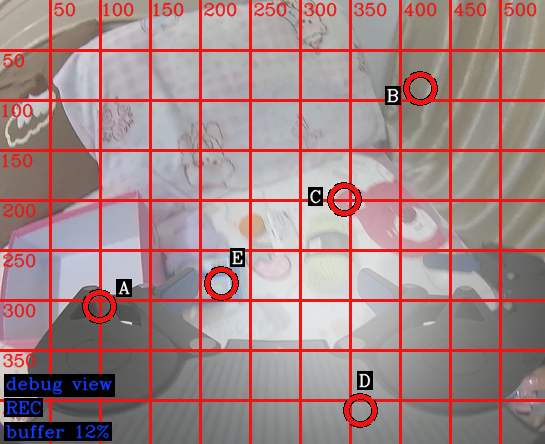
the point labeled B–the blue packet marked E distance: 805 millimeters
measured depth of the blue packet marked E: 364 millimeters
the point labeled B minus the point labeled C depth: 159 millimeters
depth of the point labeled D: 39 millimeters
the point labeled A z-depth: 71 millimeters
